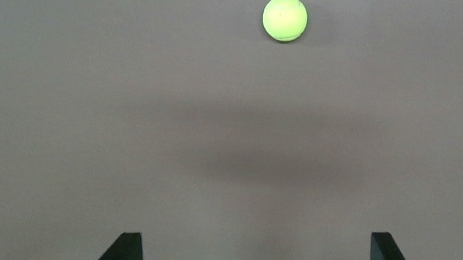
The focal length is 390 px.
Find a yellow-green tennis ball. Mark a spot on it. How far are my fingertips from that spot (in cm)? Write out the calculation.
Where the fingertips would meet: pixel (257, 238), depth ~ 16.4 cm
Yellow-green tennis ball: pixel (284, 13), depth ~ 55.6 cm
Forward = object depth - fingertip depth = 55.6 - 16.4 = 39.2 cm
Right of the fingertips ~ 1.4 cm
Down from the fingertips ~ -17.5 cm
Straight-line distance = sqrt(forward**2 + right**2 + down**2) = sqrt(39.2**2 + 1.4**2 + (-17.5)**2) = 43.0 cm
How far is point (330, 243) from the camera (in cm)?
68.4
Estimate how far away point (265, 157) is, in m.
0.652
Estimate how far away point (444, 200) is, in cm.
66.3
